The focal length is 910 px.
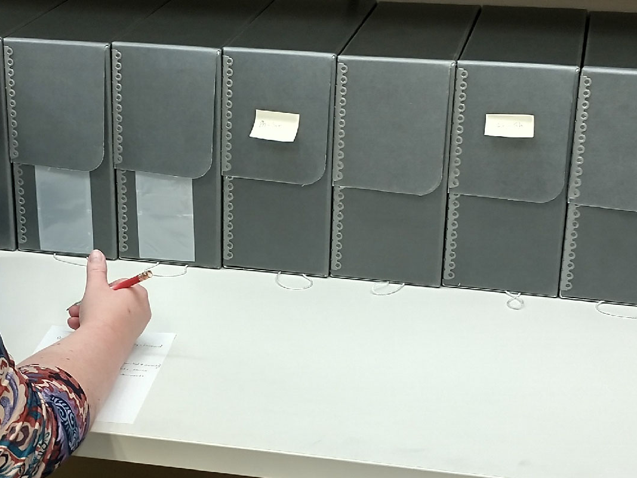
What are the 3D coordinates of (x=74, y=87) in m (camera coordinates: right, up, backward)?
(-0.34, 0.21, -1.25)

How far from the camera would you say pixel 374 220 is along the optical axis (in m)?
1.26

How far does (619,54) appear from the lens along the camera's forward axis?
1.20 metres

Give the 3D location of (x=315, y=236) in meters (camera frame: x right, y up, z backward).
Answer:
(0.00, 0.00, -1.28)

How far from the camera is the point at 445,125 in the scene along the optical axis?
1.19m

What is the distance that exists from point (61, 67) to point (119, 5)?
0.73 ft

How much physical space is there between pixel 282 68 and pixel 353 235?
251 mm

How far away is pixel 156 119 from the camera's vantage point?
125 cm

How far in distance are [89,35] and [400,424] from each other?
27.2 inches

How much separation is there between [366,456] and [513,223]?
0.43m

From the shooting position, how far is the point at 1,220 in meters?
1.34

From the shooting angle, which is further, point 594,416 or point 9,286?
point 9,286

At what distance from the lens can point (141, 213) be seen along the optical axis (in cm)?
131

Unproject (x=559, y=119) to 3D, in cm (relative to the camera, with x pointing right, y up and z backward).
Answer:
(31, 15, -116)

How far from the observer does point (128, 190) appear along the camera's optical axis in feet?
4.27

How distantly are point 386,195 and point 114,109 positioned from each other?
1.30ft

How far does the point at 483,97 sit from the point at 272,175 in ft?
0.99

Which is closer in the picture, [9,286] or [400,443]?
[400,443]

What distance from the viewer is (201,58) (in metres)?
1.21

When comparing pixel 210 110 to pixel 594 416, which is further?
pixel 210 110

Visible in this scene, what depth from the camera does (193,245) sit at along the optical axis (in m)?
1.32
